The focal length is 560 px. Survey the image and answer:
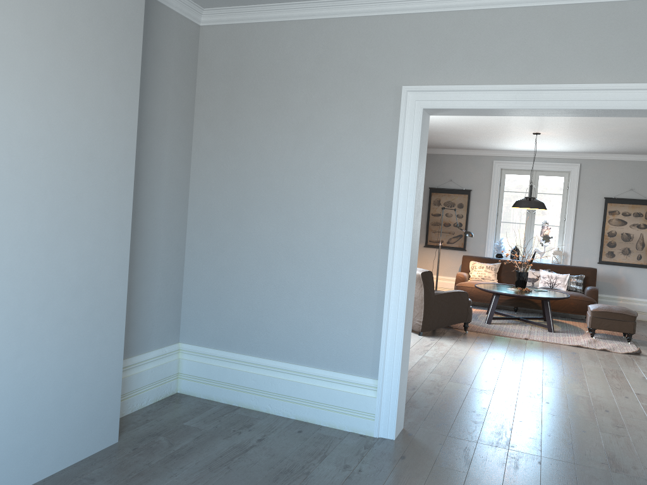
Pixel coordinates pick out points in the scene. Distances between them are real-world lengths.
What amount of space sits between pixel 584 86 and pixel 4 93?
2.86m

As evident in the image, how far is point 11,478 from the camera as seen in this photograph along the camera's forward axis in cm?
254

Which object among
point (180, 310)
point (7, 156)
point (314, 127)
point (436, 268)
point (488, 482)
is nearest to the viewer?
point (7, 156)

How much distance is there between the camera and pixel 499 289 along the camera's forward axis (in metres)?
7.95

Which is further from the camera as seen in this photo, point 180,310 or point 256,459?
point 180,310

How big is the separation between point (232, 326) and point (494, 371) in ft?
9.00

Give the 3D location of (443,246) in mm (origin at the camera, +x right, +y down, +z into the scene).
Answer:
(2261, 145, 10525)

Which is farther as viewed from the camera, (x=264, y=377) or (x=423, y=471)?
(x=264, y=377)

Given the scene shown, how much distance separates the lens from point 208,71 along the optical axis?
13.1 feet

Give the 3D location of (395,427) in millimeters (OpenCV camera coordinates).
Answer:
(449, 1181, 3512)

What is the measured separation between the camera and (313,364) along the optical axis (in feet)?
12.2

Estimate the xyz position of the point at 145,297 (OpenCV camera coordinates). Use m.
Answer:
(-1.18, 0.39, 3.72)

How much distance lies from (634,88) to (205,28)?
2.79m

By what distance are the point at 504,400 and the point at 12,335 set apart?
11.7ft

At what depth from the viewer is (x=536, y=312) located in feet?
30.4

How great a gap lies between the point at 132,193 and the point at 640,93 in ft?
9.19

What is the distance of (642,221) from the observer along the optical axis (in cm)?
931

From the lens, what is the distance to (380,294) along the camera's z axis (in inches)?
140

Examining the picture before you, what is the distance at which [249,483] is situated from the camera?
2824 mm

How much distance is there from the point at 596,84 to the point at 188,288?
115 inches

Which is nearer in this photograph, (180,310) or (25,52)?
(25,52)

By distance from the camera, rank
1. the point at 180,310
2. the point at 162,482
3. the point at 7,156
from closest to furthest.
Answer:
the point at 7,156
the point at 162,482
the point at 180,310

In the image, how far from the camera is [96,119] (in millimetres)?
2819
